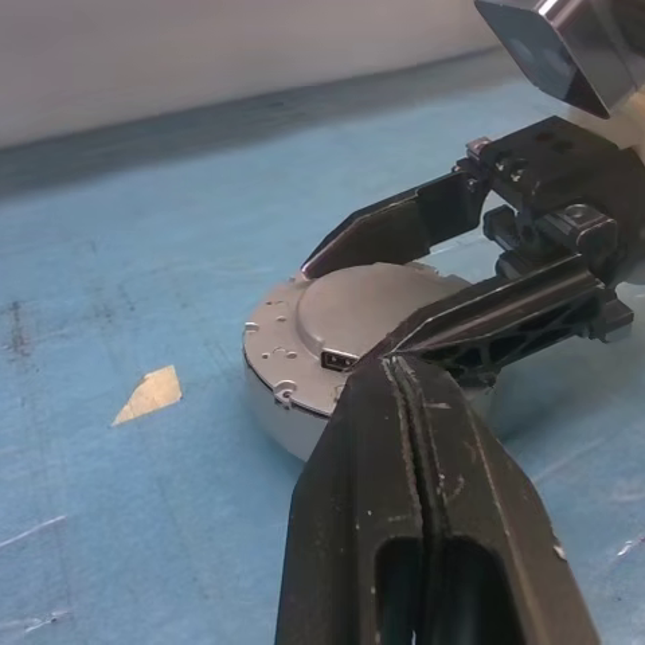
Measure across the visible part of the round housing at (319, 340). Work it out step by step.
Real span ≈ 7.3 cm
Endpoints: (255, 410), (392, 263)
Span in pixels = sqrt((392 - 255)^2 + (410 - 263)^2) = 201 px
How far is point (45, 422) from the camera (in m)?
0.21
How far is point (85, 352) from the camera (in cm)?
25.0
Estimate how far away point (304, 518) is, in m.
0.07
